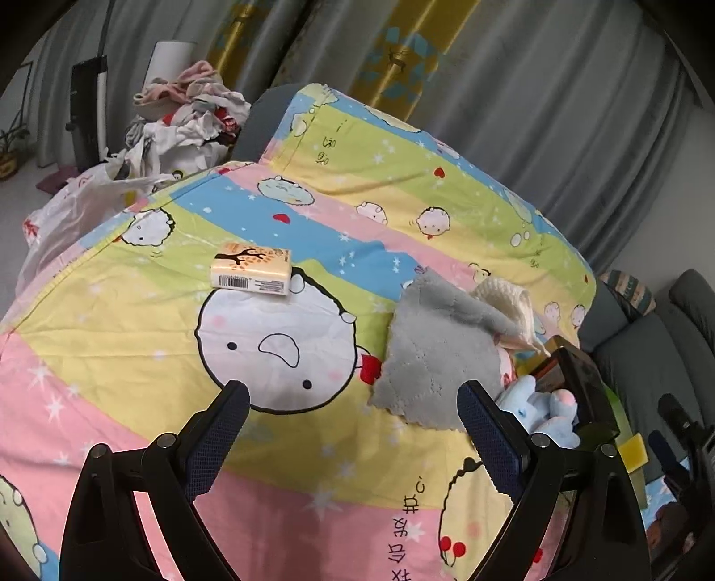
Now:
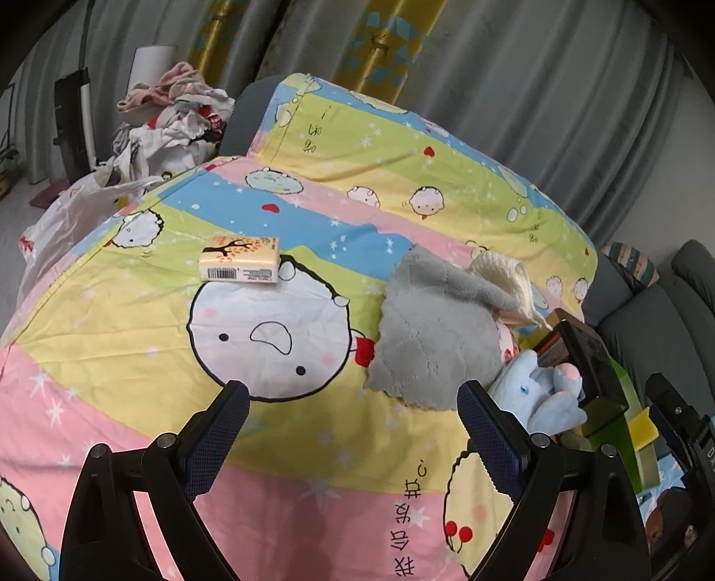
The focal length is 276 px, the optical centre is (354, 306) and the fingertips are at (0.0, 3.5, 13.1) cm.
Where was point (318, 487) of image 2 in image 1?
[320, 499]
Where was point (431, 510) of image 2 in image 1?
[428, 525]
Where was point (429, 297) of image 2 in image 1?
[436, 320]
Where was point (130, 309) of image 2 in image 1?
[137, 309]
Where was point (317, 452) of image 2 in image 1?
[321, 465]
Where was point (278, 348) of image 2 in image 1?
[286, 361]
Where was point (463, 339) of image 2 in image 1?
[467, 362]
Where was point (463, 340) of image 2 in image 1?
[467, 363]
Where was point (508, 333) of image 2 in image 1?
[507, 357]
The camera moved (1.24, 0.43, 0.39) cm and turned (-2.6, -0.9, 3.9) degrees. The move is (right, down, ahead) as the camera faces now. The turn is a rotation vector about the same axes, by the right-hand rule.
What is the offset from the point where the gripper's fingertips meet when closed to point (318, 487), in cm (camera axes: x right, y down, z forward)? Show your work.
Same point in image 1: (320, 499)
Lens distortion: too large to triangulate
Estimated depth ≈ 15.2 cm
Right of the camera ≈ -2.4 cm
Down from the camera ≈ 11.9 cm
Offset = (right, down, depth) − fingertips = (-2.4, 11.9, 15.2) − (0.0, 3.5, 13.1) = (-2.4, 8.4, 2.1) cm
Between the fingers? no
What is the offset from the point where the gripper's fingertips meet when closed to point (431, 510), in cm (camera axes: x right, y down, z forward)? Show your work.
Same point in image 1: (428, 525)
Lens distortion: too large to triangulate
Estimated depth ≈ 15.9 cm
Right of the camera ≈ 5.8 cm
Down from the camera ≈ 15.3 cm
Offset = (right, down, depth) − fingertips = (5.8, 15.3, 15.9) − (0.0, 3.5, 13.1) = (5.8, 11.8, 2.8) cm
Between the fingers? no
